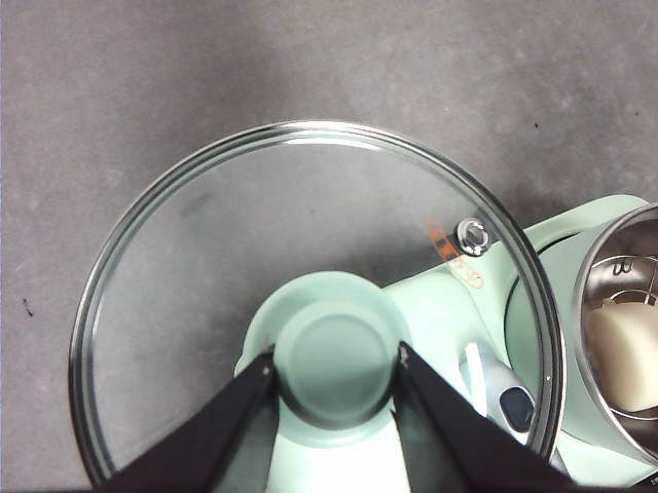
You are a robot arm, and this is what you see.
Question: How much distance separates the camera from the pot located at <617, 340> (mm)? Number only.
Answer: 280

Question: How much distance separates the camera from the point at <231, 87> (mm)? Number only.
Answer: 412

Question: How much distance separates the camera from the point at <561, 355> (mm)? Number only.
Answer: 151

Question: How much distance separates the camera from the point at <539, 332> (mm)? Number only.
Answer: 154

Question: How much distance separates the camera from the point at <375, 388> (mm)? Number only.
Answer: 105

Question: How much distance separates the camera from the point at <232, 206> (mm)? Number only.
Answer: 389

